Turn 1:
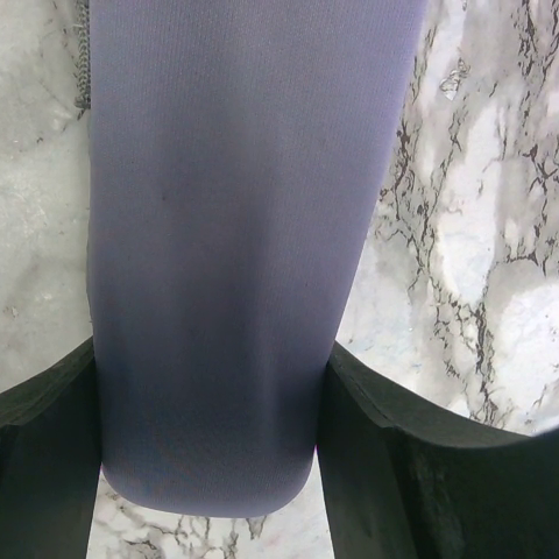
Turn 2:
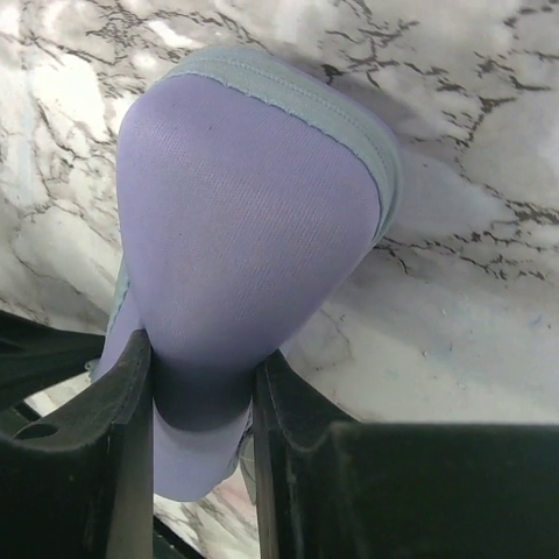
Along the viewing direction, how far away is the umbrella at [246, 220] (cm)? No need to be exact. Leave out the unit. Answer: 10
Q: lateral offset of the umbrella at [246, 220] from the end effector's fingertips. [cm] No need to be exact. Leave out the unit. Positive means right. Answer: 1
